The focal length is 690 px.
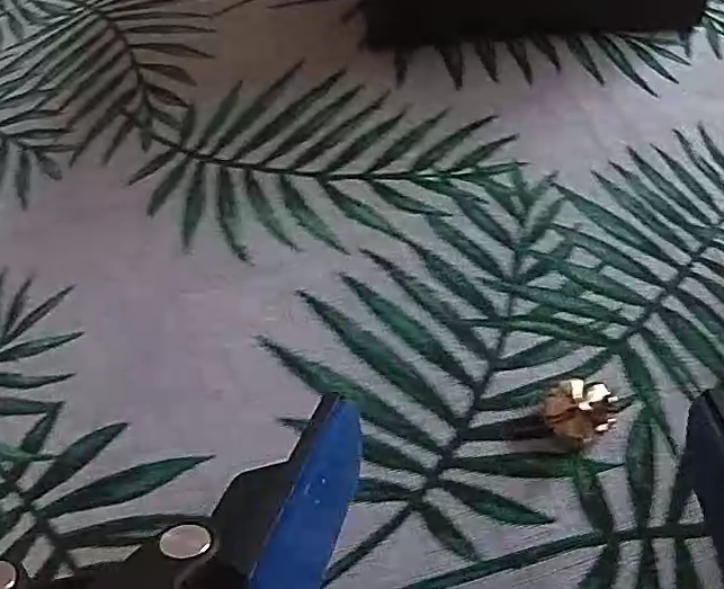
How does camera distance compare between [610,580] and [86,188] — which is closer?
[610,580]

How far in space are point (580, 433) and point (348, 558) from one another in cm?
5.2

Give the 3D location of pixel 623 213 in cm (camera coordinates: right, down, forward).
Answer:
(6.8, -2.1, 17.0)

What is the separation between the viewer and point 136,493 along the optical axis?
0.14 m

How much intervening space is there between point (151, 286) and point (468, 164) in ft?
0.30

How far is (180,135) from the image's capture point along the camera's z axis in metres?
0.20

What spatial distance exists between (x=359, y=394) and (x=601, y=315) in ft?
0.19

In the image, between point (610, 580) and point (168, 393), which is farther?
point (168, 393)

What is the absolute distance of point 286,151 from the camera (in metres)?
0.19

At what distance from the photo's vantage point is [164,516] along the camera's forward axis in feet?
0.44

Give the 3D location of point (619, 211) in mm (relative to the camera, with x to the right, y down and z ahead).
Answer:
(67, -22, 171)

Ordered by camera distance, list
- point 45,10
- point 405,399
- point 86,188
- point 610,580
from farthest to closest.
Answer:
point 45,10
point 86,188
point 405,399
point 610,580

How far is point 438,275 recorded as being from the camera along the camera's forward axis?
0.16 m

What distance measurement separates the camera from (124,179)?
0.628ft

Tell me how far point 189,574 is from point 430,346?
0.287ft

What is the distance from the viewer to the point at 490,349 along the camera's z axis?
0.494 ft

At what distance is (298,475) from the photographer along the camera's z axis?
9.7cm

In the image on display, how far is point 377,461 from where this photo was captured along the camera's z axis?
138 mm

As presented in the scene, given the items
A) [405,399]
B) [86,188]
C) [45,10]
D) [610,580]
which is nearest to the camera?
[610,580]

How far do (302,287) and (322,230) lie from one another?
0.02 m

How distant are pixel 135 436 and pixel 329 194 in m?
0.08

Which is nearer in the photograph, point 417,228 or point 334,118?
point 417,228

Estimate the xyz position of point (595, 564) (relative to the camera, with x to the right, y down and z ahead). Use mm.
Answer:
(42, 53, 120)
